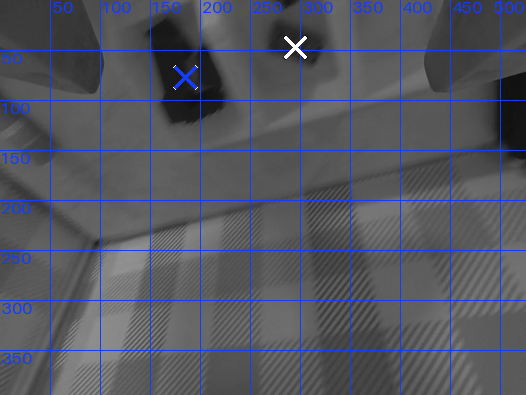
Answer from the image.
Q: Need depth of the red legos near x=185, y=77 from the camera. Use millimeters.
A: The depth is 391 millimetres.
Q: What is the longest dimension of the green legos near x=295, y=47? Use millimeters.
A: It's 65 millimetres long.
